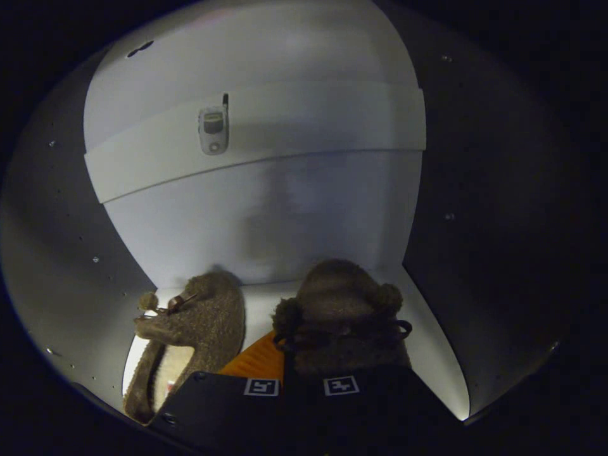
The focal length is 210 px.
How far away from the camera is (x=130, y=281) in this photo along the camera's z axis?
0.20m

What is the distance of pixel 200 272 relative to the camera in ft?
0.81

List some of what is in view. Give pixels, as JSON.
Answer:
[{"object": "shoe cabinet", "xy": [81, 265]}]

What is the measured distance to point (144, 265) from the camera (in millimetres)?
230

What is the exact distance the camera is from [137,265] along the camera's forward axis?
225 millimetres

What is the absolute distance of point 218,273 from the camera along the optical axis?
0.24m

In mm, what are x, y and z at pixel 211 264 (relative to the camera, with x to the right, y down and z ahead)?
(-115, 51, 238)

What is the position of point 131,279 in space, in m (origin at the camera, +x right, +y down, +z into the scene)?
(-0.236, 0.078, 0.203)

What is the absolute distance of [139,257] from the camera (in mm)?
221

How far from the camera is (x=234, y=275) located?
252 mm

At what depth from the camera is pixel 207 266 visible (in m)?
0.24
